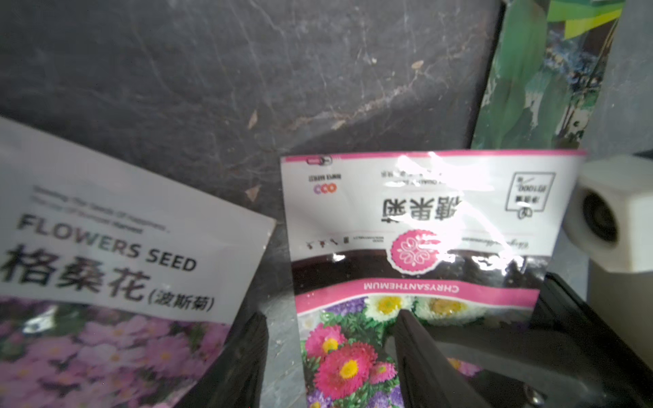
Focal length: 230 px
**Question:** Which way and how far, horizontally and vertically, to line the fingers up with the pink-banded packet near x=427, y=233? Answer in centimetres. Round it. Just the number. Count right and up as positive.
**Answer:** (+4, +3)

